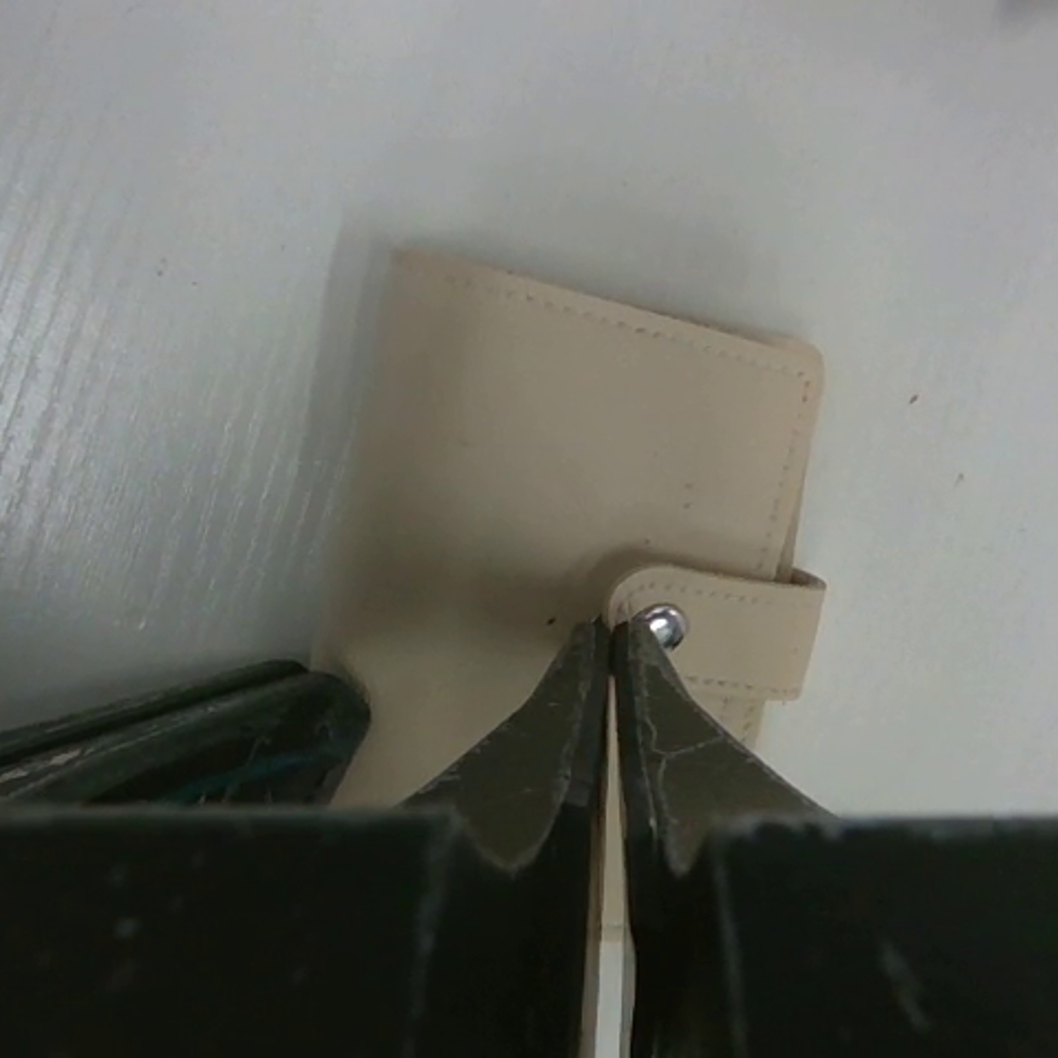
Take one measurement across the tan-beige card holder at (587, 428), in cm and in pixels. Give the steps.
Physical size: about 8.1 cm
Edge pixels: (345, 521), (818, 607)
Size in the image = sqrt((818 - 345)^2 + (607 - 521)^2) = 481 px
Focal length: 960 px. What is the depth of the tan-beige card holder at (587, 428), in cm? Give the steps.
Depth = focal length * physical size / size in the image = 960 * 8.1 / 481 = 16.2 cm
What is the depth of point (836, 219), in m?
0.18
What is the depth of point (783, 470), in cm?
16.2
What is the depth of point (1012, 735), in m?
0.21
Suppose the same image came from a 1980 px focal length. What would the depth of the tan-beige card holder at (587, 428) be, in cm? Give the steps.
Depth = focal length * physical size / size in the image = 1980 * 8.1 / 481 = 33.3 cm
